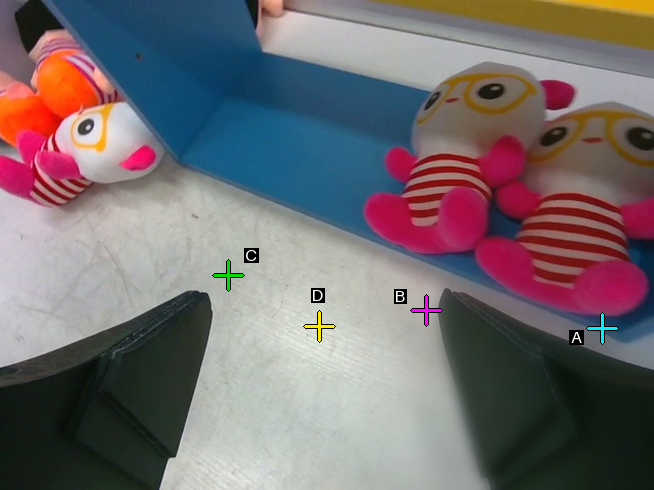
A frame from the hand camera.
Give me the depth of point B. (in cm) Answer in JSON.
{"result_cm": 37.2}

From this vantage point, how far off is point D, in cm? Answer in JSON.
{"result_cm": 38.4}

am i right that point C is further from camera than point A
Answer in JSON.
{"result": true}

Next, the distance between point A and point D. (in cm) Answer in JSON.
{"result_cm": 24.2}

